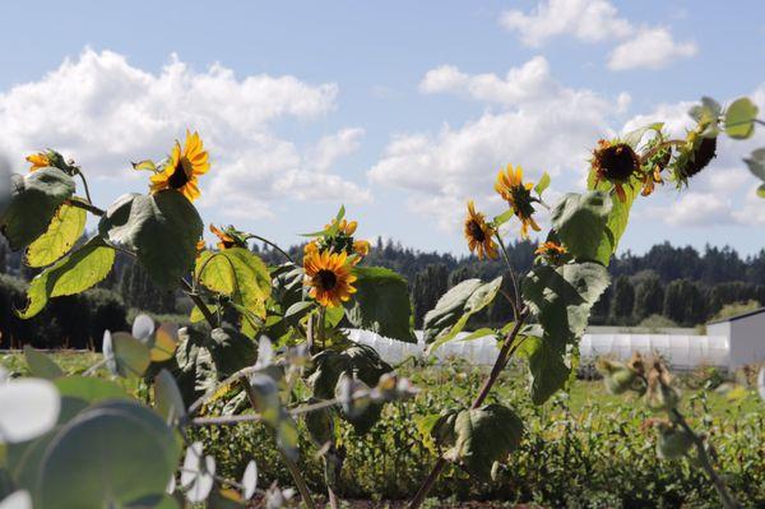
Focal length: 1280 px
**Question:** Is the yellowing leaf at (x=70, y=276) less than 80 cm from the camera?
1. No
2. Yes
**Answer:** 1. No

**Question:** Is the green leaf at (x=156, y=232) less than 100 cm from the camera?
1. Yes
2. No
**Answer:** 2. No

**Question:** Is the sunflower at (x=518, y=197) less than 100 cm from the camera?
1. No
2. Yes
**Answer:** 1. No

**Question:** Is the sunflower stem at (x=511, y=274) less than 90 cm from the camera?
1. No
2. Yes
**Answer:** 1. No

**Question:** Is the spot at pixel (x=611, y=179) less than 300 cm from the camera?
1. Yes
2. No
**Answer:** 1. Yes

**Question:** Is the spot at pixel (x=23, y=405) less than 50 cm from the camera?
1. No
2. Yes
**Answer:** 1. No

